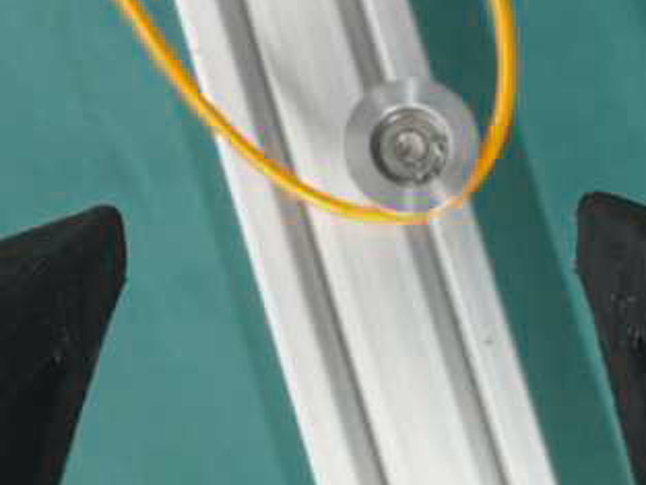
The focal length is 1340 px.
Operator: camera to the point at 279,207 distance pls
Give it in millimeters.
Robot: 347 mm
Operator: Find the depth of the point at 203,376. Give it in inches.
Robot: 14.7 in
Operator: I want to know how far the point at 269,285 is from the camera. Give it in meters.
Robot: 0.347 m
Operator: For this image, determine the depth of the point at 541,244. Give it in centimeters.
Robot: 37.4 cm
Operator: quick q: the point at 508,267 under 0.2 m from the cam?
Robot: no
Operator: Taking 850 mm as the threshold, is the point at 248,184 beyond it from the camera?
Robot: no
